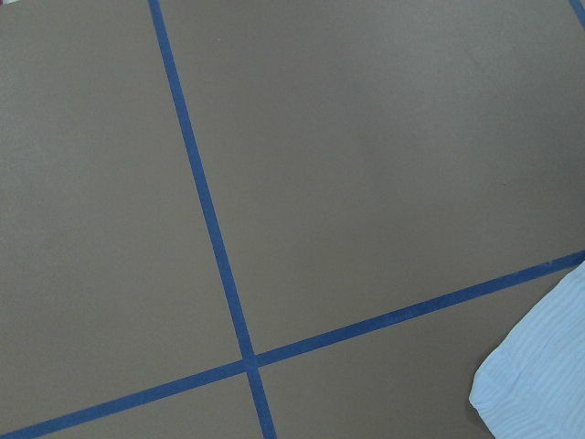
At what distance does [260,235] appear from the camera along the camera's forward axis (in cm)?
36.8

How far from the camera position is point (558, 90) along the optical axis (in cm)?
39.6

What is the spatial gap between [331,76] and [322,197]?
0.387 ft

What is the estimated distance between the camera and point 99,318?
0.353m

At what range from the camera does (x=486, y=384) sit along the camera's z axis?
337 millimetres

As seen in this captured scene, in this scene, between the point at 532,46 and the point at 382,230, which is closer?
the point at 382,230

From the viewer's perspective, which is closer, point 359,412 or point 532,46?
point 359,412

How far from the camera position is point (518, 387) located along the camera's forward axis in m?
0.337

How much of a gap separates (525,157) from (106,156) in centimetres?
37.7

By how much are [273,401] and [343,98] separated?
0.889 ft

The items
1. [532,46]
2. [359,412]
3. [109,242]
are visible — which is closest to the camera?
[359,412]

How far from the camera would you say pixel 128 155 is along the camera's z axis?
0.384 metres

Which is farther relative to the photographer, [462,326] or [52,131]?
[52,131]

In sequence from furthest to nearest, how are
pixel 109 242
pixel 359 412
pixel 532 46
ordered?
pixel 532 46 → pixel 109 242 → pixel 359 412

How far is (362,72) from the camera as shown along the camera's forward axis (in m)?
0.401

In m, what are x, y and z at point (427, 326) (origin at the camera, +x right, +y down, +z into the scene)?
(0.111, 0.086, 0.352)

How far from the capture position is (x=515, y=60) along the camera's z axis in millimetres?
403

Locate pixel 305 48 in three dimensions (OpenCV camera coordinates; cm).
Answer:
(1.2, -16.5, 40.6)

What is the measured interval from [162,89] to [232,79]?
0.066 m

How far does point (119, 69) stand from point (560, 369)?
0.468m

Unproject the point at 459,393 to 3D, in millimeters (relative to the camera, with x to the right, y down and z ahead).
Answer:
(133, 138, 341)

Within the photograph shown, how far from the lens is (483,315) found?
35.3cm

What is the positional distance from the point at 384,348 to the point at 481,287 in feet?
0.319
